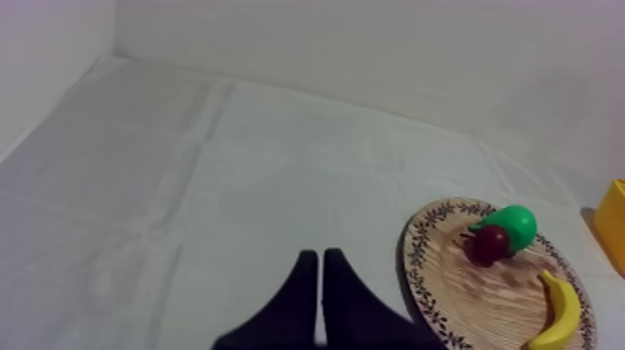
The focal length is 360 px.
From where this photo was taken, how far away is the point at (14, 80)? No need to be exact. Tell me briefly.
About 33 centimeters.
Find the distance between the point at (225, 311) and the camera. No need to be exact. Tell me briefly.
Close to 28 centimeters.
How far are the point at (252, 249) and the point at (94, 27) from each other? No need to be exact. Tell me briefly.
The distance is about 51 centimeters.
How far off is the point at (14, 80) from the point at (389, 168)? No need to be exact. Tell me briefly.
The distance is about 56 centimeters.
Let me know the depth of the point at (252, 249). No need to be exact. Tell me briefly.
The depth is 35 centimeters.
